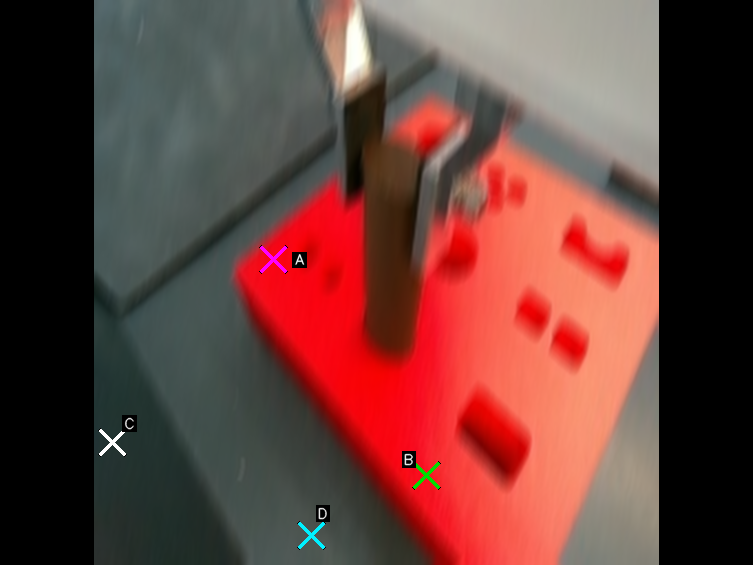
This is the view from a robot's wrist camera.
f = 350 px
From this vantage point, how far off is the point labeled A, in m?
0.249
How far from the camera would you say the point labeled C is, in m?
0.184
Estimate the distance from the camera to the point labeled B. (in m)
0.180
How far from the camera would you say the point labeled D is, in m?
0.214
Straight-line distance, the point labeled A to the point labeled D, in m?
0.140
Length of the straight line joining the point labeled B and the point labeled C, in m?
0.168
